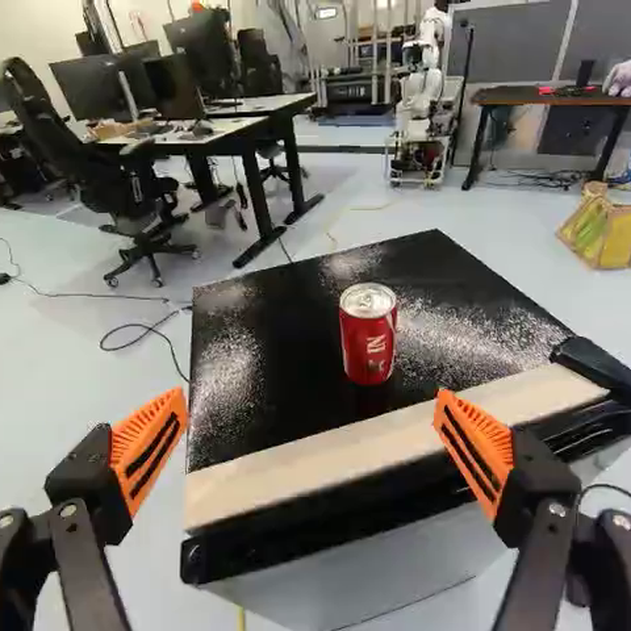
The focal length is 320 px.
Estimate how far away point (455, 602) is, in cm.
80.0
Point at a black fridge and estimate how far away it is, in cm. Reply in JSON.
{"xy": [258, 408], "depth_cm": 35.8}
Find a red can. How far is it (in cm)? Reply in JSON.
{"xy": [368, 335], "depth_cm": 30.8}
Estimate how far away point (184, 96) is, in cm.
185.6
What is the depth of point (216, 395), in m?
0.38
